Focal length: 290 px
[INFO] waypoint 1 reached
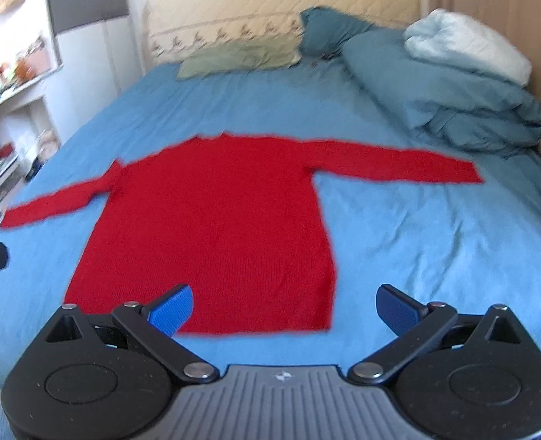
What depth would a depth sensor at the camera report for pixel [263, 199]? Approx. 0.56 meters
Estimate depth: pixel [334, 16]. Approx. 1.35 meters
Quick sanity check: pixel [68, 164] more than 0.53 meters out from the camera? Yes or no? Yes
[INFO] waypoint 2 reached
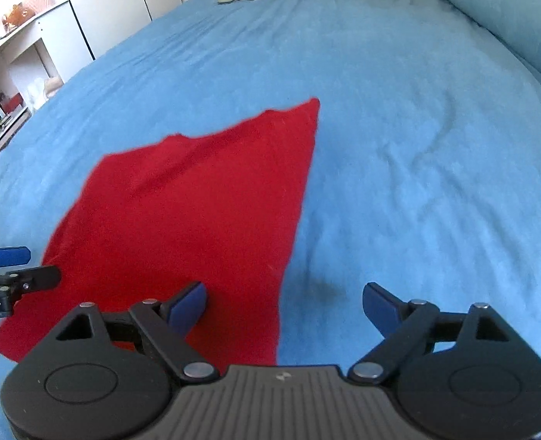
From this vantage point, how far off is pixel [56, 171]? Approx. 0.33 meters
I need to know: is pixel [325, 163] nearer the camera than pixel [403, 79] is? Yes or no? Yes
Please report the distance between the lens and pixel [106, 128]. Approx. 0.37 meters
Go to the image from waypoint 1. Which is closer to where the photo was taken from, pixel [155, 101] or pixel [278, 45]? Pixel [155, 101]
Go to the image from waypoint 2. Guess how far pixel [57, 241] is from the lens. Approx. 0.20 meters
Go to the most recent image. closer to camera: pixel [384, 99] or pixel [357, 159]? Pixel [357, 159]
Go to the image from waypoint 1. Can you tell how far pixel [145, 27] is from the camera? Approx. 1.46 meters
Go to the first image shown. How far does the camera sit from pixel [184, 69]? Approx. 1.37 meters
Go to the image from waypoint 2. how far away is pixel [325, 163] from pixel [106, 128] Approx. 0.34 meters
